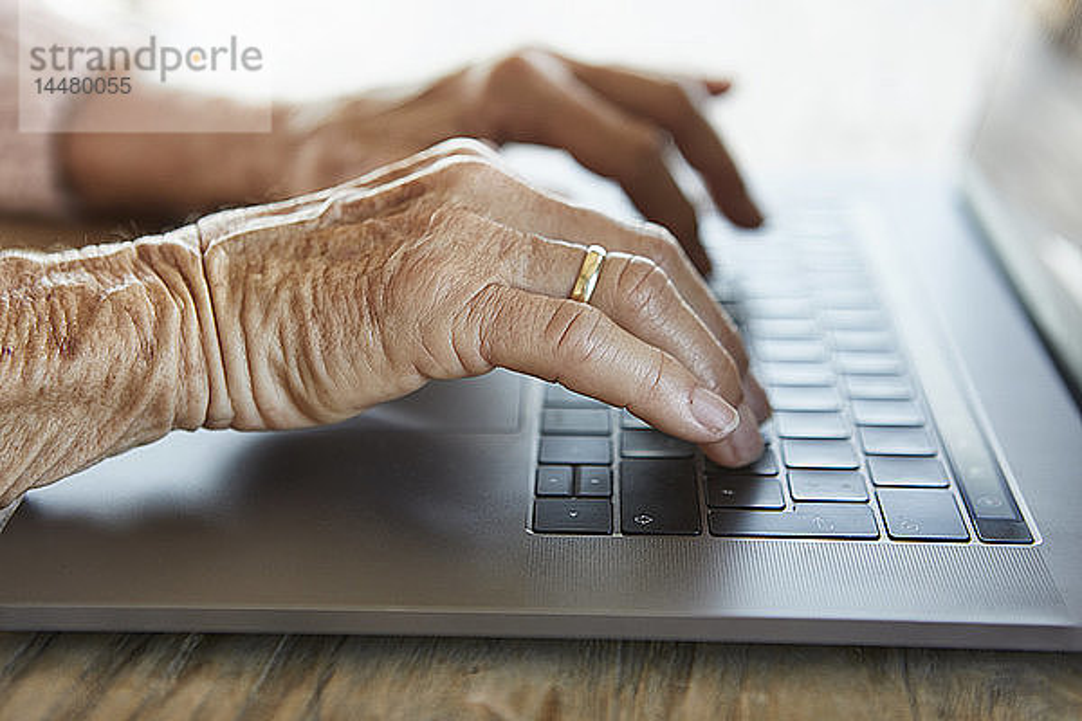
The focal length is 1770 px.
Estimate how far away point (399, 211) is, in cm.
43.1
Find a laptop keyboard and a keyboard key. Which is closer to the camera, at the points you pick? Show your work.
Laptop keyboard: at (812, 429), depth ≈ 43.8 cm
Keyboard key: at (799, 521), depth ≈ 39.4 cm
Comparison: 39.4 < 43.8
Answer: keyboard key
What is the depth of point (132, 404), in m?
0.397
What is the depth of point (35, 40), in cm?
56.5
